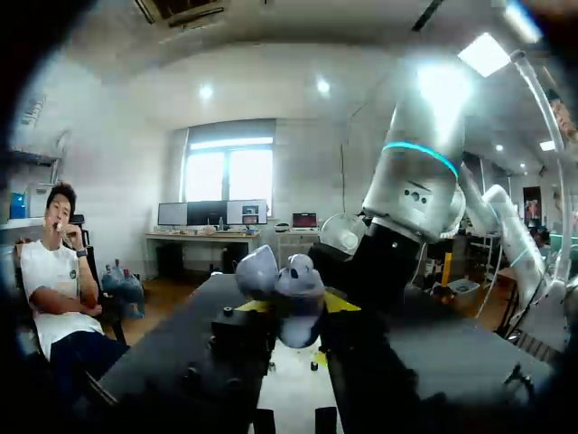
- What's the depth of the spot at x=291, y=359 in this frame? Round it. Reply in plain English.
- In this image, the depth of the spot at x=291, y=359 is roughly 23 cm.
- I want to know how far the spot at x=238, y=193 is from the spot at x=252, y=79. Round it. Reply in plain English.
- The spot at x=238, y=193 and the spot at x=252, y=79 sit about 171 cm from each other.
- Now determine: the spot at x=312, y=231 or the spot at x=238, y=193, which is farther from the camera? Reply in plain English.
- Between the spot at x=312, y=231 and the spot at x=238, y=193, the one lying at greater depth is the spot at x=238, y=193.
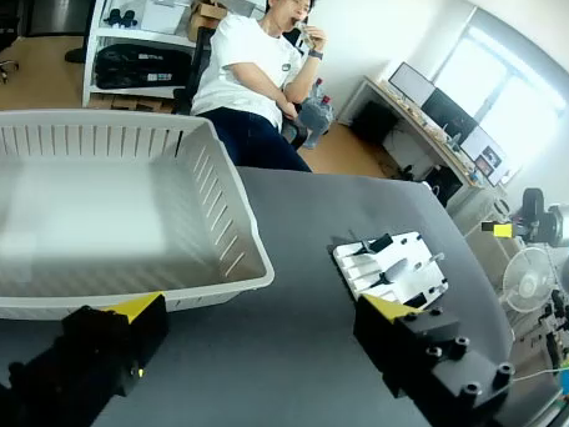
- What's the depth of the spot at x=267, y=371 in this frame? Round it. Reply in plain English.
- In this image, the depth of the spot at x=267, y=371 is roughly 23 cm.
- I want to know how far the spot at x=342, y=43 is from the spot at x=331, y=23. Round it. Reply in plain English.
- The spot at x=342, y=43 and the spot at x=331, y=23 sit about 28 cm from each other.
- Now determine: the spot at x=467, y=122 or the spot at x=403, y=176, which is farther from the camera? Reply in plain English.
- Between the spot at x=467, y=122 and the spot at x=403, y=176, the one lying at greater depth is the spot at x=403, y=176.
